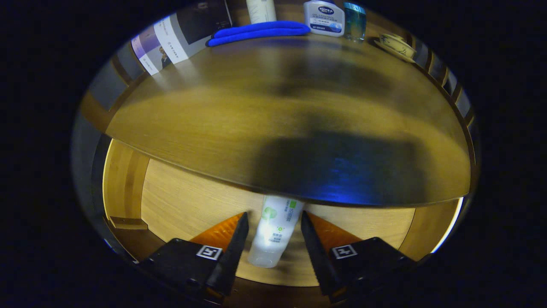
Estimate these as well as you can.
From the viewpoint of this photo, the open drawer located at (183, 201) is 16.5 cm away.
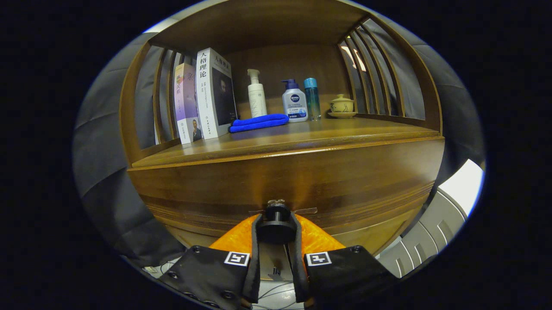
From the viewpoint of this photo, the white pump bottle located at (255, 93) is 33.0 cm away.
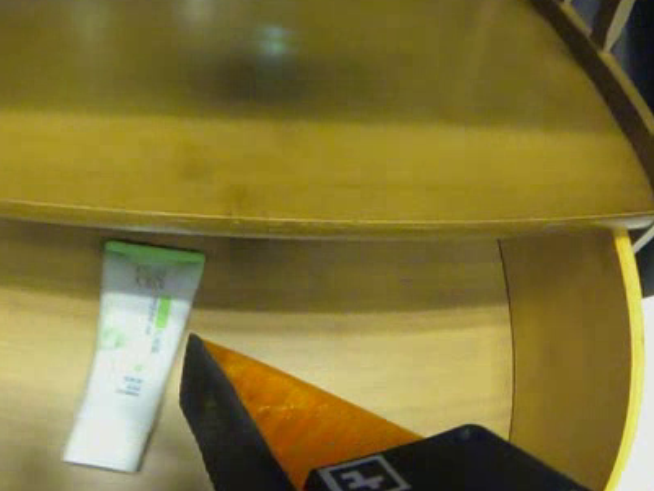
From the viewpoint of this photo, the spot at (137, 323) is 25.6 cm away.
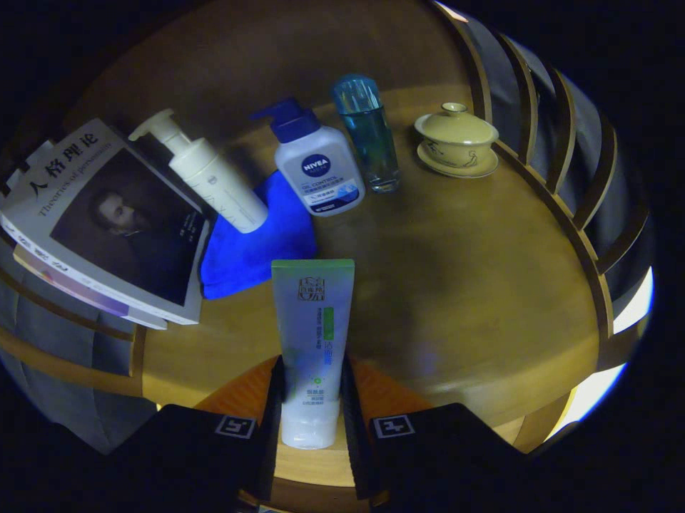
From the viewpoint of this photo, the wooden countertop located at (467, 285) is 16.2 cm away.
